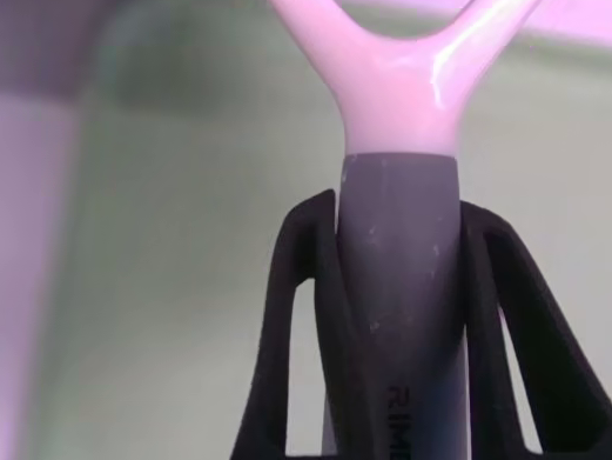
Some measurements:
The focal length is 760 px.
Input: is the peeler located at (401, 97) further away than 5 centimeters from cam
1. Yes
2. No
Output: 1.
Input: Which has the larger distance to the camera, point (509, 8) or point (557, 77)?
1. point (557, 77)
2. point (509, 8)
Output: 1.
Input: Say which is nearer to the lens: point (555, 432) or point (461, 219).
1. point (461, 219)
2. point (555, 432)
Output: 2.
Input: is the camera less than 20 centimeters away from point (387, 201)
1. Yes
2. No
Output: 1.
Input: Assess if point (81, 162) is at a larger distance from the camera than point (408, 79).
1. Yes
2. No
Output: 1.
